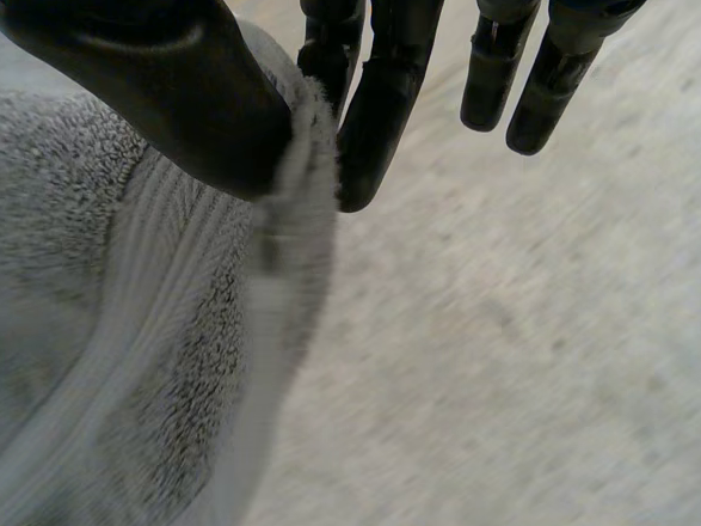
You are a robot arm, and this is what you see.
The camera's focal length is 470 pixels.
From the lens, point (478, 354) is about 56.2 cm away.
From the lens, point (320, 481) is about 54.9 cm away.
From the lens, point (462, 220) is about 60.9 cm away.
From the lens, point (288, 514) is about 54.4 cm away.
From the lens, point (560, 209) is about 59.5 cm away.
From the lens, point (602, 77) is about 63.7 cm away.
